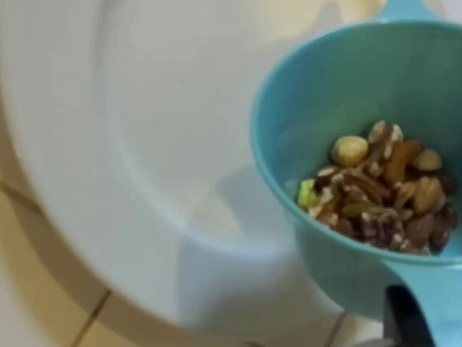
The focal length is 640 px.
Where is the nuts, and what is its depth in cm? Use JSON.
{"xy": [392, 198], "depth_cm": 22.7}
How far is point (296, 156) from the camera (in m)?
0.214
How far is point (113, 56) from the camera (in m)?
0.237
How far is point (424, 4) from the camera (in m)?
0.324
